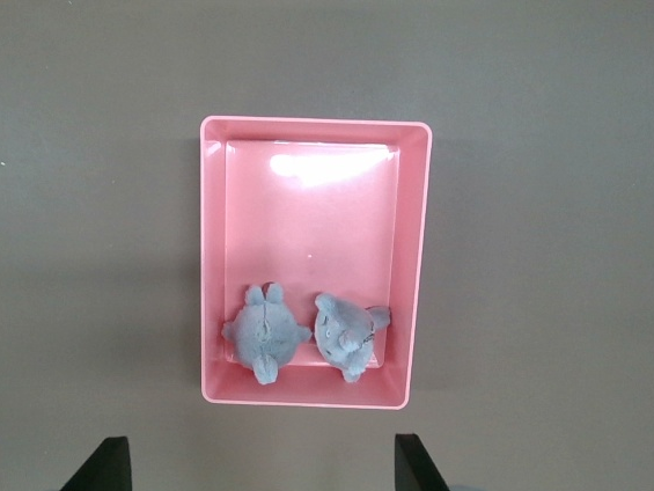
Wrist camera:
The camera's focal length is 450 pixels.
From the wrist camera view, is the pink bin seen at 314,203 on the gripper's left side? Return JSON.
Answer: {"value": false}
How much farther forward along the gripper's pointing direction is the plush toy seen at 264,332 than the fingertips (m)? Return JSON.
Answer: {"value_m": 0.370}
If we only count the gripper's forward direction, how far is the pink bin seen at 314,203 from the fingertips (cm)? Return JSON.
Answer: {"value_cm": 42.4}
